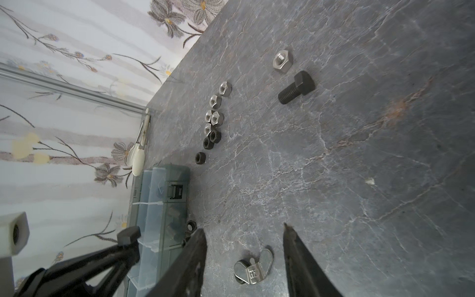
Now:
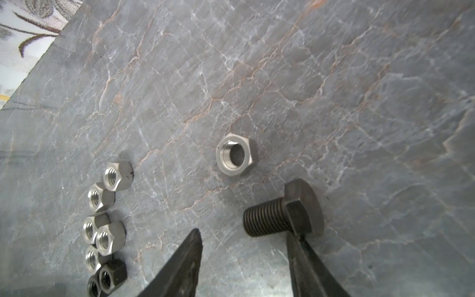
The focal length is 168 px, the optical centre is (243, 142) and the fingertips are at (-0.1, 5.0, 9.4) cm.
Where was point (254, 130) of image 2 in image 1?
[293, 50]
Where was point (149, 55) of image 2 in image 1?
[248, 29]
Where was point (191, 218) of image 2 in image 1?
[256, 101]
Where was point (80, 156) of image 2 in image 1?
[206, 88]
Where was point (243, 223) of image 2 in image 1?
[278, 97]
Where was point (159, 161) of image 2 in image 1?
[245, 79]
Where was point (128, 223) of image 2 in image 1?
[225, 113]
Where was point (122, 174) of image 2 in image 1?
[228, 86]
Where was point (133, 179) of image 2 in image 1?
[231, 91]
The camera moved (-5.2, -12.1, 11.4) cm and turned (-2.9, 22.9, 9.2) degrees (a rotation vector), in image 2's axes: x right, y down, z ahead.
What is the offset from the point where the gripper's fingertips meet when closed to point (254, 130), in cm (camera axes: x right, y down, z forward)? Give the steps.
Same point in image 1: (293, 50)
Lens distortion: small, but non-square pixels can throw off triangulation
Depth by eye ~ 11.0 cm
Right of the camera = (x - centre x) * depth / focal length = (254 - 243) * 11.0 / 168 = 0.7 cm
Down from the camera = (y - centre y) * depth / focal length = (130 - 142) * 11.0 / 168 = -0.8 cm
Offset = (right, down, depth) - fingertips = (0.7, -0.8, 11.0) - (-0.1, 5.0, 9.4) = (0.8, -5.8, 1.6) cm
Between the fingers? no
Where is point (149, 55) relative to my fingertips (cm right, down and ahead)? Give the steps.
Same point in image 1: (248, 29)
Lens distortion: small, but non-square pixels can throw off triangulation
Depth by eye ~ 15.6 cm
Right of the camera ~ -8.8 cm
Down from the camera ~ -7.6 cm
Offset = (right, down, depth) - fingertips = (-8.8, -7.6, 15.6) - (-0.1, 5.0, 9.4) = (-8.7, -12.6, 6.2) cm
Between the fingers? no
